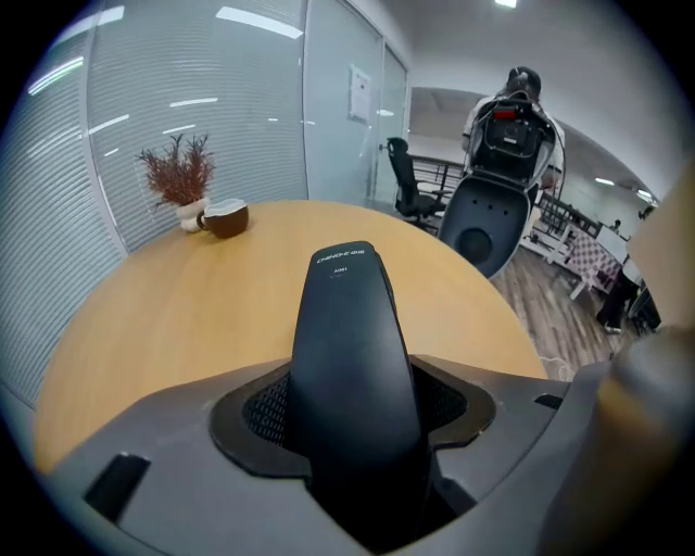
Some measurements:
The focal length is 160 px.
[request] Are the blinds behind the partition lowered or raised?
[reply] Lowered
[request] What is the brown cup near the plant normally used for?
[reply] It is normally used for holding drinks such as coffee or tea.
[request] Let me know the depth of the spot at [353, 357]. In cm, please.
[reply] Around 7.9 centimetres
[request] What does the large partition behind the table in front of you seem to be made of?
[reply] Glass panels
